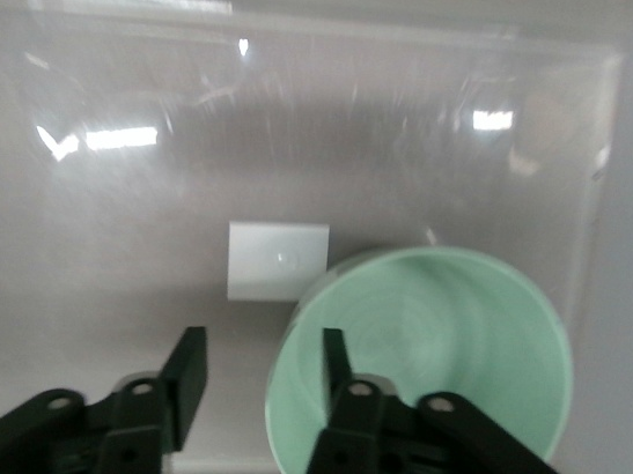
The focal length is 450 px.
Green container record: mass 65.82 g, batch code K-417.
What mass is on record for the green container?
The recorded mass of the green container is 65.82 g.
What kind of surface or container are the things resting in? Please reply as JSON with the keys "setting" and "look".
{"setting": "clear plastic-like bin or tray", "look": "shiny, greyish and scuffed"}
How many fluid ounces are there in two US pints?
There are 32 US fluid ounces in two US pints.
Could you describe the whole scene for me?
Two black gripper fingers reach in from the bottom of the view, over a shiny, see-through container with a greyish look. Inside are a round, pale green bowl or cup and a small white rectangular object beside it. Bright reflections of lights show on the container's surface.
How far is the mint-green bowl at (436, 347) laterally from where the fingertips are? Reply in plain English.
About 8.3 cm right.
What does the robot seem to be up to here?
It seems to be reaching toward things in a clear container, perhaps to pick one of them up.
